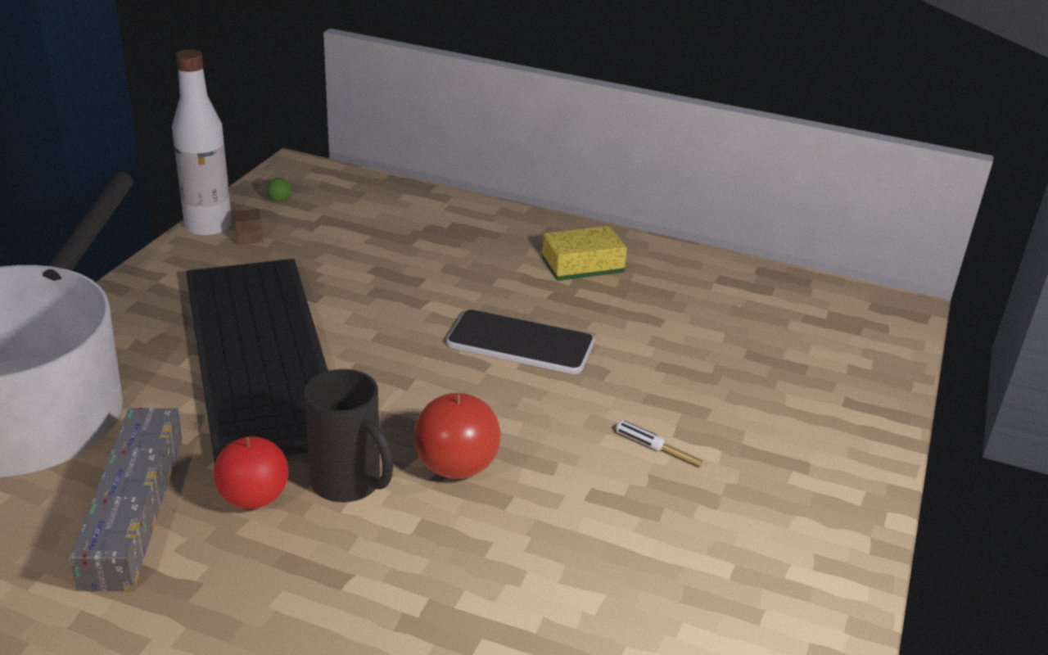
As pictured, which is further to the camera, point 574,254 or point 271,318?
point 574,254

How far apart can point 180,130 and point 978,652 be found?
4.801ft

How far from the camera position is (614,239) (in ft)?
4.75

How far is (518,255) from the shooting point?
58.11 inches

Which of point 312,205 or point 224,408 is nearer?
point 224,408

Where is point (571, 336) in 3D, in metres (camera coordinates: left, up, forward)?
(-0.055, -0.010, 1.314)

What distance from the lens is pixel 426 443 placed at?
1075 mm

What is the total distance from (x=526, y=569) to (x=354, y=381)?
0.778 feet

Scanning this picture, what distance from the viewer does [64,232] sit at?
7.719 feet

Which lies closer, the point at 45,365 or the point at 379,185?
the point at 45,365

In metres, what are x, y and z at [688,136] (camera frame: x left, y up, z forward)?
(-0.233, 0.271, 1.625)

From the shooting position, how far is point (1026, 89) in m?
3.98

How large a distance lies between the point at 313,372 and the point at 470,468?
0.774 ft

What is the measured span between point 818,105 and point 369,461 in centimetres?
304.4

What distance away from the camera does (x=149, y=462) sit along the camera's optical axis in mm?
1050

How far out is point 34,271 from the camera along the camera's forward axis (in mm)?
1180

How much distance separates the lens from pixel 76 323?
47.50 inches
